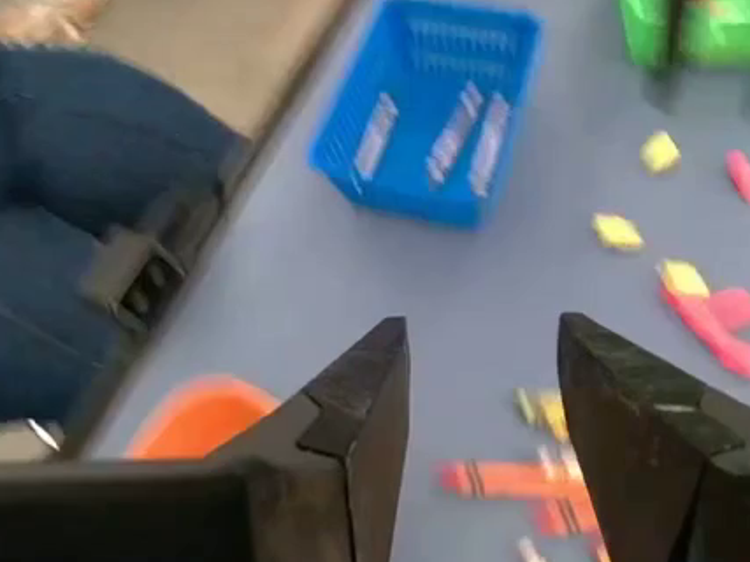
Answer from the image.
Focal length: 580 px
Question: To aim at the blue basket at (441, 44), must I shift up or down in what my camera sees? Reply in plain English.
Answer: Up, in the camera frame.

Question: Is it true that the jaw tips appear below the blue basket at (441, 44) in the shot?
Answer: Yes.

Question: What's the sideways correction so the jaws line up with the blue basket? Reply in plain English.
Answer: Should be 0.1 in to the left.

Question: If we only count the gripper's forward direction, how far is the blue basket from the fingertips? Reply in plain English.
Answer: Around 13.5 in forward.

